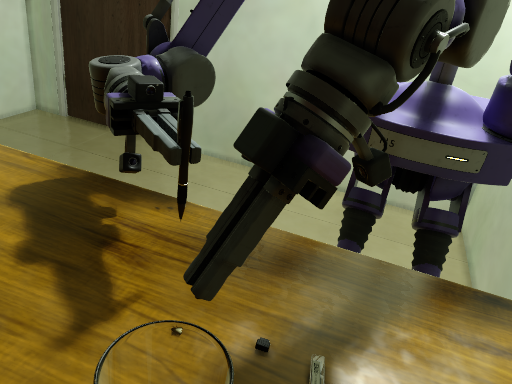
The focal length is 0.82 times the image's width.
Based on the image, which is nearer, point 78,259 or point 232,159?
point 78,259

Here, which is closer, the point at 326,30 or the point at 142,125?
the point at 326,30

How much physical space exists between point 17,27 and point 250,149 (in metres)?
3.029

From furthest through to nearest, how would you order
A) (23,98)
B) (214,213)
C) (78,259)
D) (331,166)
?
(23,98) > (214,213) > (78,259) > (331,166)

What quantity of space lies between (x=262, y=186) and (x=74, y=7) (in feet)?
9.189

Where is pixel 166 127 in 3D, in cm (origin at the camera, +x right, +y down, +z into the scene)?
(-9.6, -6.9, 45.2)

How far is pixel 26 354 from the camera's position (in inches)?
13.72

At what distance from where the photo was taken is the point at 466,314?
47.1cm

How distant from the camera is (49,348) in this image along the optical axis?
0.357m

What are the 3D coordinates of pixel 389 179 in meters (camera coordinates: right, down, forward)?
(0.327, -0.031, 1.034)

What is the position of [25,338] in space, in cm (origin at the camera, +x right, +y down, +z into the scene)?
(-19.8, 12.6, 36.2)

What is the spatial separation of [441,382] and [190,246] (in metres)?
0.300

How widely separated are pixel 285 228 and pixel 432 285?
1532 mm

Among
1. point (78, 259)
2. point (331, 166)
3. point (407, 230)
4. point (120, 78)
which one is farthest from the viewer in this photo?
point (407, 230)

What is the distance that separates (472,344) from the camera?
1.411 ft

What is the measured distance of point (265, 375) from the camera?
36.2 centimetres

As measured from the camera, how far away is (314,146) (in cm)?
28.2

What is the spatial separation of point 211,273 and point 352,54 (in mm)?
188

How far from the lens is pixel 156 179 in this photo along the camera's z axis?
2.309 metres

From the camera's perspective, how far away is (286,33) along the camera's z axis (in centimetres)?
224.1

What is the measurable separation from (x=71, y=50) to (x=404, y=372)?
9.602 ft

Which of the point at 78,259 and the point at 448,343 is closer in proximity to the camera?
the point at 448,343

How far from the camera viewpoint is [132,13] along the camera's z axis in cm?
250.5
